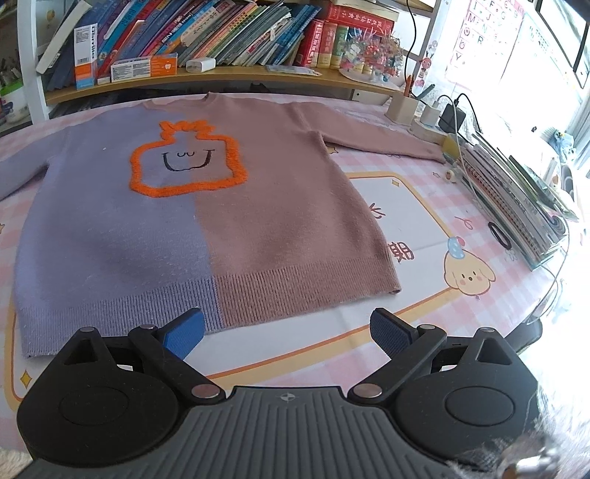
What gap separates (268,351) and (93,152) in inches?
13.07

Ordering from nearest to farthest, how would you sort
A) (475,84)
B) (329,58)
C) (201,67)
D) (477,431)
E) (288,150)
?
(477,431) → (288,150) → (201,67) → (329,58) → (475,84)

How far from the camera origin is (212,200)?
26.7 centimetres

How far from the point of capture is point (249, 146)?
345mm

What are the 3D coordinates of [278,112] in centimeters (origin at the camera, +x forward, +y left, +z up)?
(43.5, 1.3, 23.0)

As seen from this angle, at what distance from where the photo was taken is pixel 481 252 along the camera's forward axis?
1.005 feet

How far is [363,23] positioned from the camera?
20.48 inches

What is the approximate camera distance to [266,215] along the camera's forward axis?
0.870ft

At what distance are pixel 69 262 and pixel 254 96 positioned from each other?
18.23 inches

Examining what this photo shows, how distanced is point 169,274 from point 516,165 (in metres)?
0.594

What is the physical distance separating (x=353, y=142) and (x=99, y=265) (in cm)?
39.3

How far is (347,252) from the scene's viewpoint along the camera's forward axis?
252 millimetres

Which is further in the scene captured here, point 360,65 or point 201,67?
point 360,65

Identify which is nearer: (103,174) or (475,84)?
(103,174)

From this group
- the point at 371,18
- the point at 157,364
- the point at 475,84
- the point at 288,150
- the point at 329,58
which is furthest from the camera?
the point at 475,84

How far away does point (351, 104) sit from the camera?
0.573 meters

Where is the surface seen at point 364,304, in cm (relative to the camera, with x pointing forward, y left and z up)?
(22.6, -6.7, -5.0)

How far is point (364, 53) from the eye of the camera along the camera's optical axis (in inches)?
21.24

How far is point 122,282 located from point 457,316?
0.308 metres

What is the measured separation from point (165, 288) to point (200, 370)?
0.220 ft

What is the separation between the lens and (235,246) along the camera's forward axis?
0.759ft

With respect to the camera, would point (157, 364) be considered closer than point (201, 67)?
Yes

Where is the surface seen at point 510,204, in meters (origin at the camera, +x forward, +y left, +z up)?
(0.343, -0.372, 0.070)
